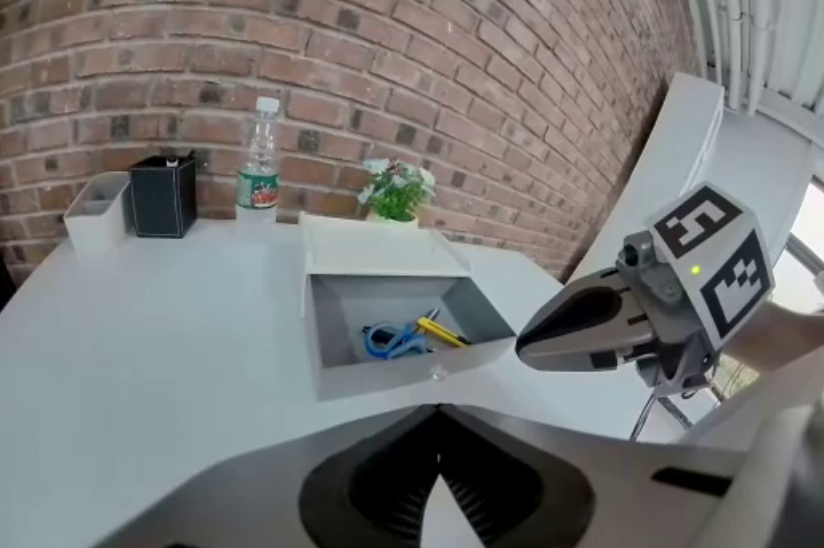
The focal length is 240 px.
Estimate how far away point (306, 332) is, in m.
0.230
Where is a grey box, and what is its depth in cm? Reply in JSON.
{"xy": [342, 303], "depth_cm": 28.3}
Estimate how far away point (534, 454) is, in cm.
5.9
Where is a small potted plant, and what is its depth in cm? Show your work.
Pixel: (399, 185)
Edge pixels: (368, 187), (426, 198)
Apparent size = sqrt((426 - 368)^2 + (198 - 187)^2) = 59 px
Real size ≈ 10.2 cm
Distance = focal length * real size / apparent size = 240 * 10.2 / 59 = 41.5 cm
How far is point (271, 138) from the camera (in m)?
0.269
